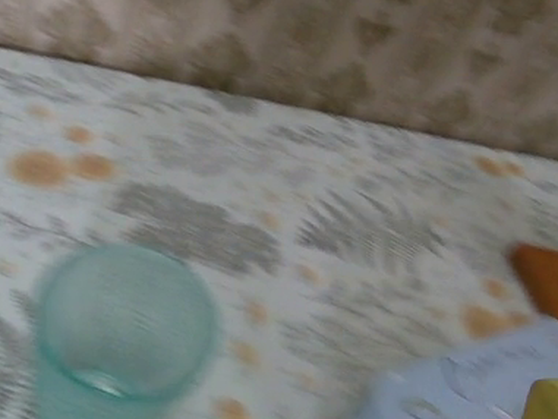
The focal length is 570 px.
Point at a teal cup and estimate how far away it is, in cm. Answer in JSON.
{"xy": [119, 349], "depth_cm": 27.4}
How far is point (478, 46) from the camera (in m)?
0.607
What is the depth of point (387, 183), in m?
0.559
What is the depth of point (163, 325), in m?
0.262
